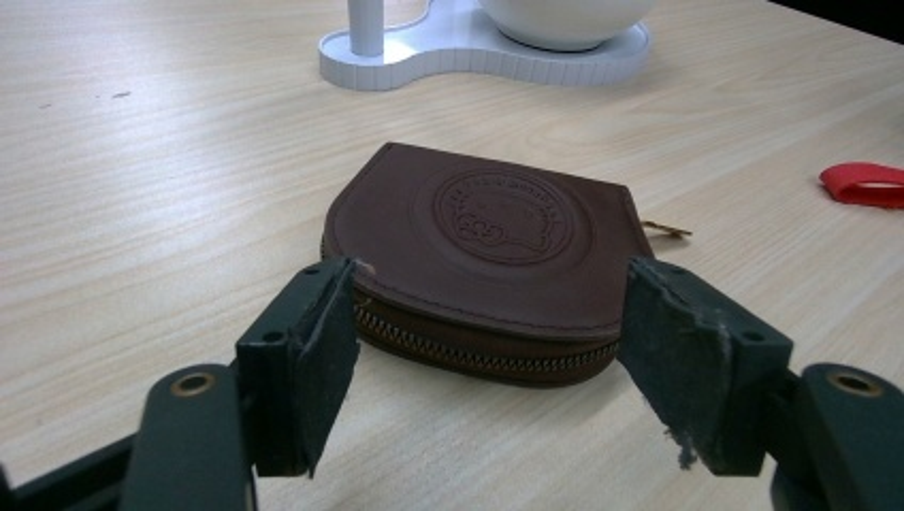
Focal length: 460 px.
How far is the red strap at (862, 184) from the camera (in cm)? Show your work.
Real size ≈ 2.0 cm
Edges: (861, 202), (865, 162)
Size in pixels = √((865 − 861)² + (202 − 162)²) = 40 px
Distance from the camera = focal length × real size ÷ size in pixels = 460 × 2.0 ÷ 40 = 23.0 cm
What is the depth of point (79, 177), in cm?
19.0
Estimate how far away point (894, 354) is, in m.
0.164
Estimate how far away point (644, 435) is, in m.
0.133
